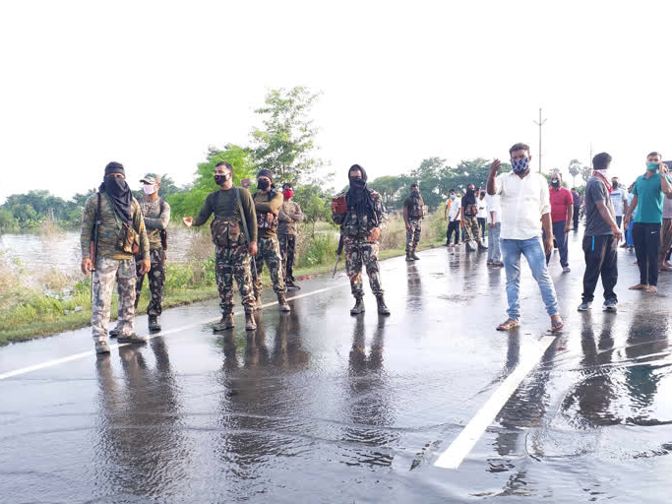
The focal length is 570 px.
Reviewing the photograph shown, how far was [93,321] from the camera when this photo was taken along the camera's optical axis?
630 cm

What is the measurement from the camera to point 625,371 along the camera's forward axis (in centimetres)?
485

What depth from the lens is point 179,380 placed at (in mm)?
5126

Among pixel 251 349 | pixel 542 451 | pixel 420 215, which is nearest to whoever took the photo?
pixel 542 451

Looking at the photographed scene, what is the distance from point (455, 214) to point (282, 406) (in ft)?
52.6

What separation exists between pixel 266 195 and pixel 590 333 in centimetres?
469

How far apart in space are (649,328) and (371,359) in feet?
10.8

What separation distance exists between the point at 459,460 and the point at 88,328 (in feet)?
20.0

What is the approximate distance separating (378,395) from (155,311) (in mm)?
4253

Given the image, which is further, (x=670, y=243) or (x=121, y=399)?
(x=670, y=243)

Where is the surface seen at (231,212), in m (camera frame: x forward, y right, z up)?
(7.14, -1.30, 0.50)

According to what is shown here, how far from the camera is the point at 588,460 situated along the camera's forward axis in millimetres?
3187

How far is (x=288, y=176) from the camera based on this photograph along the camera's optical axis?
23.4 metres

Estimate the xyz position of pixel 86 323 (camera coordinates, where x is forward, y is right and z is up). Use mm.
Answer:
(7975, -3497, -998)

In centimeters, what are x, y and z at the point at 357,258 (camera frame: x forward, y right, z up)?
(772, 29, -9)

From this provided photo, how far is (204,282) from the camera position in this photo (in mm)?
13443

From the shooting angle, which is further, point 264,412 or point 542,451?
point 264,412

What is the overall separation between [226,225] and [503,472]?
4865 millimetres

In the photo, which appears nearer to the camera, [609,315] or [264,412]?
[264,412]

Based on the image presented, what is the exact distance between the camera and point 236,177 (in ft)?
117

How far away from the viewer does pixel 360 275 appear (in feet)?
25.9

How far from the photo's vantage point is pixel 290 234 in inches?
411

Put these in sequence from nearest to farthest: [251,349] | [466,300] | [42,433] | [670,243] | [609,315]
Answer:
[42,433] < [251,349] < [609,315] < [466,300] < [670,243]
